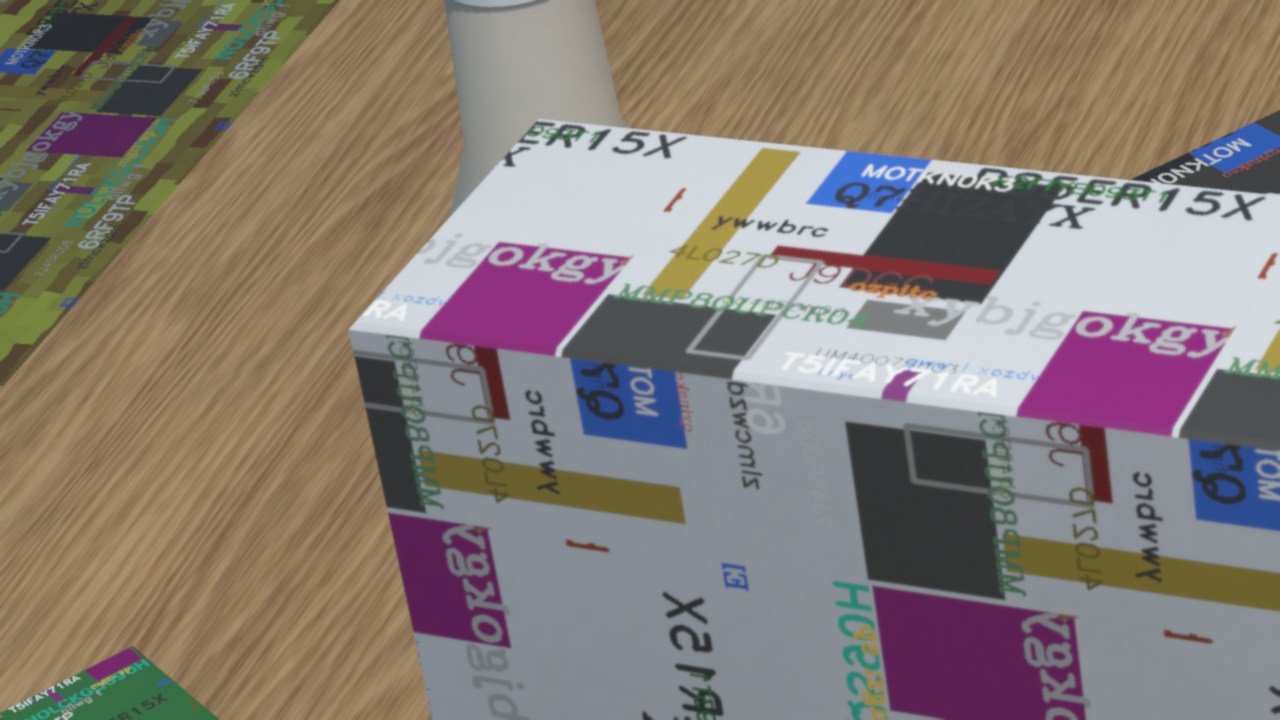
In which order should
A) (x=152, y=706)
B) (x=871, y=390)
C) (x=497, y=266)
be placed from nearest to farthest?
(x=871, y=390) < (x=497, y=266) < (x=152, y=706)

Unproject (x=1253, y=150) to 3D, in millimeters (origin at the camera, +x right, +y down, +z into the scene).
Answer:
(151, -51, 1063)

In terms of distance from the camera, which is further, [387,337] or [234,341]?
[234,341]

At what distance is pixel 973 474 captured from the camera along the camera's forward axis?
21.47 inches

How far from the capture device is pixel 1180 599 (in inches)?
21.33

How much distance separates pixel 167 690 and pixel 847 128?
0.30 metres

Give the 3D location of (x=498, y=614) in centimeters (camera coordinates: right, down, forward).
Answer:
(-1.9, 3.5, 59.6)

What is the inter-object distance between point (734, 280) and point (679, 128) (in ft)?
2.16

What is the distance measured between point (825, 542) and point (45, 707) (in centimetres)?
48.1

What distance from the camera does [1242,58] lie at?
1216 mm

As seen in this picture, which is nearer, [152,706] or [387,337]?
[387,337]

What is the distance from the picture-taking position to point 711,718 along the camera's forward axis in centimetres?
58.9

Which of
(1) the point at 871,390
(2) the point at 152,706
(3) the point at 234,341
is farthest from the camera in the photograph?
(3) the point at 234,341

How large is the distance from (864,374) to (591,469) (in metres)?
0.04

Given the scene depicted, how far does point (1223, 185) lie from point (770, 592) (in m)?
0.50

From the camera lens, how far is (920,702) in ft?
1.87

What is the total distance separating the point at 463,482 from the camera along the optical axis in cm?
58.5

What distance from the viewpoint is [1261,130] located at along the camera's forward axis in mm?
1070

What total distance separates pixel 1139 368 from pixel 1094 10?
0.72m

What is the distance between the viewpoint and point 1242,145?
3.496ft

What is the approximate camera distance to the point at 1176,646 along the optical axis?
0.55 metres

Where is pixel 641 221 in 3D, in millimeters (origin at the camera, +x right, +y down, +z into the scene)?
(0, -19, 590)
